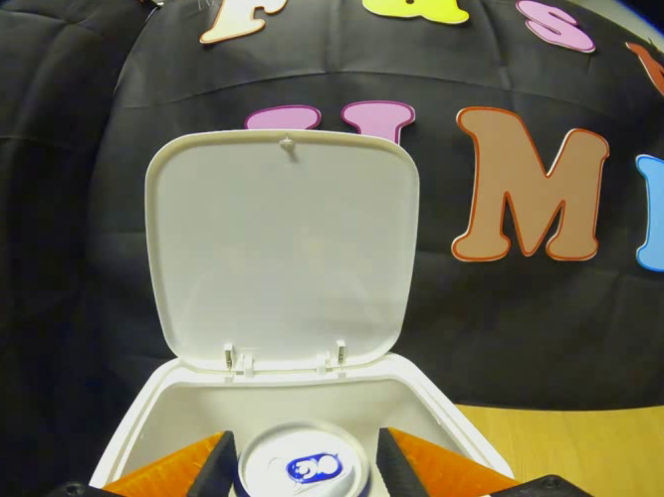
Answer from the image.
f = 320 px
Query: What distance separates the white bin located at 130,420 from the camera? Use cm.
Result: 14.6
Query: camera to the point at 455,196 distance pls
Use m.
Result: 0.498
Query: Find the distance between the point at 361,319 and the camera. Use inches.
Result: 9.5
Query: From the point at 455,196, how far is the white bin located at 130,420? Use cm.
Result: 54.1
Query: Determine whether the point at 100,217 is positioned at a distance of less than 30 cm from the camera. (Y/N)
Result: N.
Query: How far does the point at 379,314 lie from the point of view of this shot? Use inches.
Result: 9.6
